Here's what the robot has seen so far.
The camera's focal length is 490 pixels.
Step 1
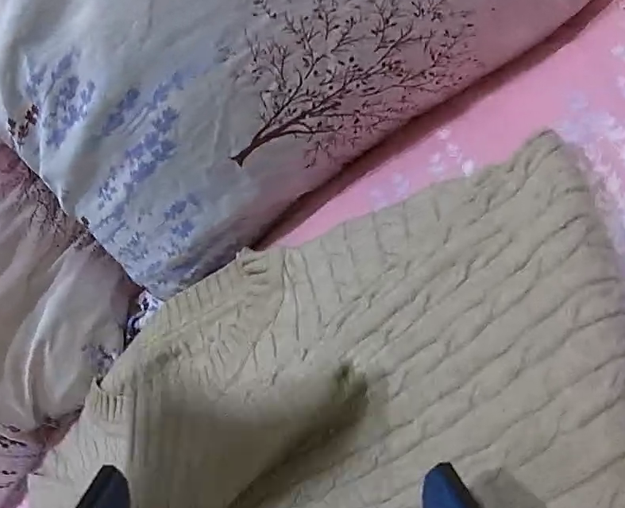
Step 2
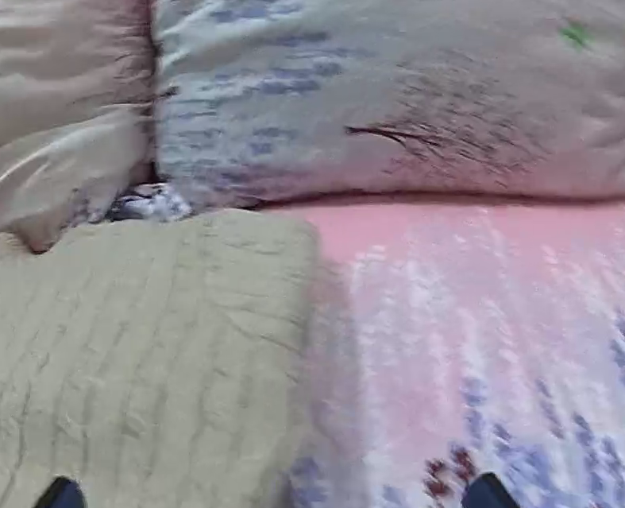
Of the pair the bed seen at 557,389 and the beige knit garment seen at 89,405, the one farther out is the bed.
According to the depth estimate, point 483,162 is 12 inches from the camera.
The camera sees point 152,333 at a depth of 7 inches.
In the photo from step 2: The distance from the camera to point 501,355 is 8 inches.
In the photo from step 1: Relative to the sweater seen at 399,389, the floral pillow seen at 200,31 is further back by 2 inches.
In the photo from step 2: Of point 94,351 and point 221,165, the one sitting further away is point 221,165.
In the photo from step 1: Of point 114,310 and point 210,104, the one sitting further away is point 114,310.
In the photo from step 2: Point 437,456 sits 7 inches from the camera.
